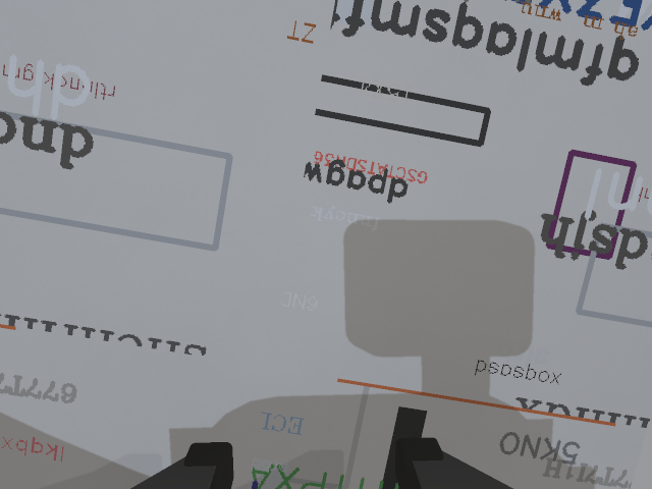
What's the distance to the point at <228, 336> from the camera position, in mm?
139

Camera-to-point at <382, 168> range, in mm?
134

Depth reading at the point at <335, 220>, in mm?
136

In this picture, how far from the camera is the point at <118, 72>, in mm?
128

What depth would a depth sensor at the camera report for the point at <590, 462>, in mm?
149

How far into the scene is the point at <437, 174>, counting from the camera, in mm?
135

